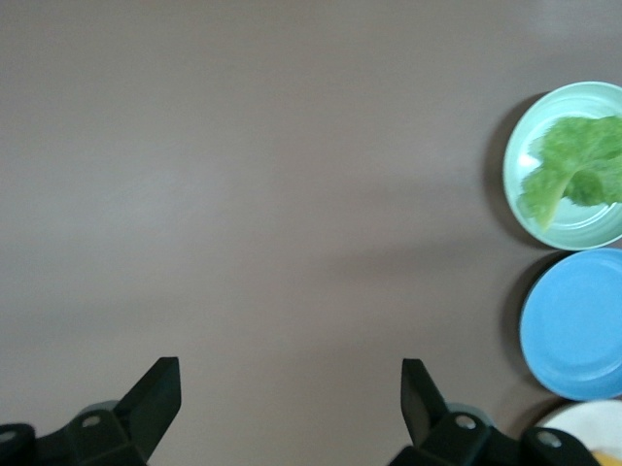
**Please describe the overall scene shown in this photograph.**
The photograph shows a largely empty, smooth greyish surface viewed from above. Along the right side are a mint green dish holding a piece of lettuce, a blue plate, and a partly visible white dish with something yellowish on it. Two black gripper fingers extend into view from the bottom edge.

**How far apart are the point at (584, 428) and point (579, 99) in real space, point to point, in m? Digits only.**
0.424

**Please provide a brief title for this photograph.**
Tableware Beside a Robotic Gripper

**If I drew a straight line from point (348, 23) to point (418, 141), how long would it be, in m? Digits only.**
0.160

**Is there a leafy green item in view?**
Yes, a leafy green item is visible in the photograph.

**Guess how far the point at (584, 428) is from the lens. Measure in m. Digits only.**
0.496

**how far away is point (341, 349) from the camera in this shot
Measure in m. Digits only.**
0.479

